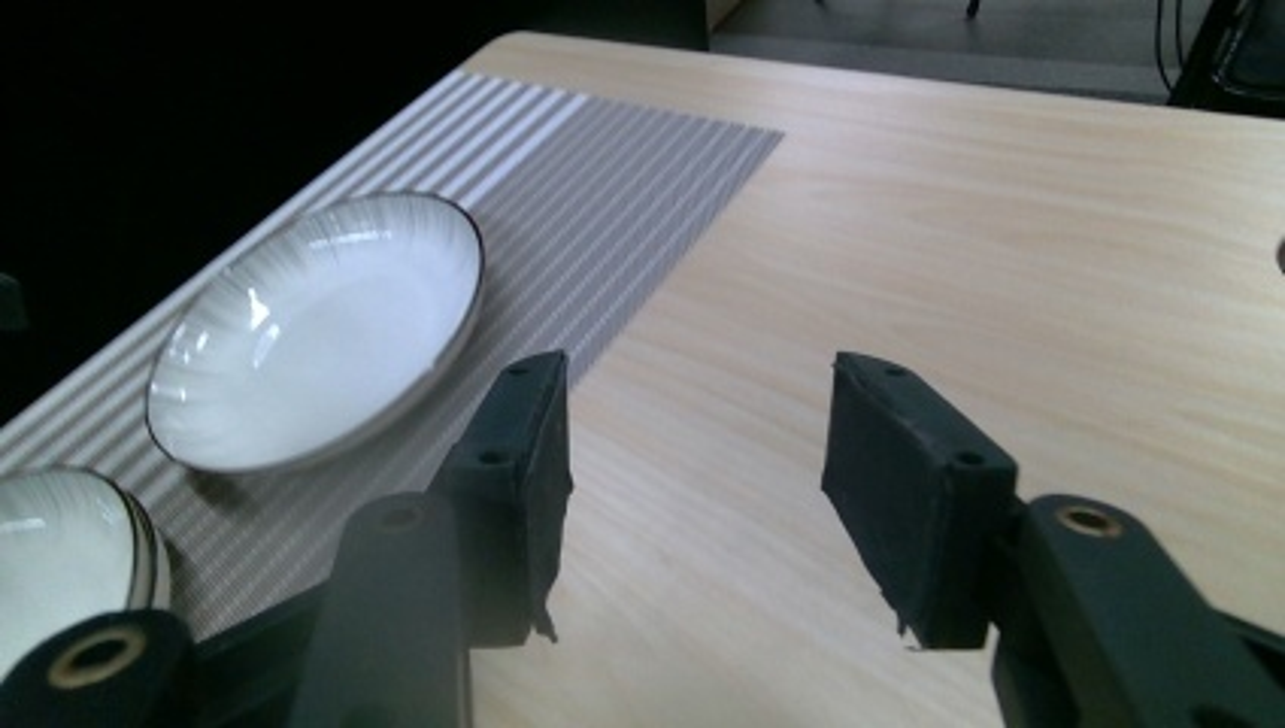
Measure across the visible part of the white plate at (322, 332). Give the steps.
Real size ≈ 17.7 cm
Opposite edges: (166, 450), (472, 221)
Size in pixels = √((472 - 166)² + (450 - 221)²) = 382 px
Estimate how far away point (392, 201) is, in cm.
37.7
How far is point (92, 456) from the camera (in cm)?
34.8
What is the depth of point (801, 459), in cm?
24.9
